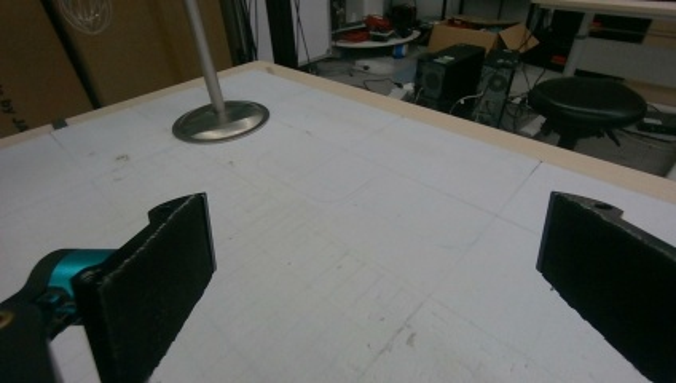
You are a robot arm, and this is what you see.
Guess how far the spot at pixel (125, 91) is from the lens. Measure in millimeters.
1576 mm
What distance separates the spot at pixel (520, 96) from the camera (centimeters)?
199.6 cm
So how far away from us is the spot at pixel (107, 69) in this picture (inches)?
58.8 in
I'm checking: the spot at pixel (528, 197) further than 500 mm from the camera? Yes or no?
No
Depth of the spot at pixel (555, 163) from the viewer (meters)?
0.405 m
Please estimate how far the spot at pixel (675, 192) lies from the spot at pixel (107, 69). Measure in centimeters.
184.2 cm
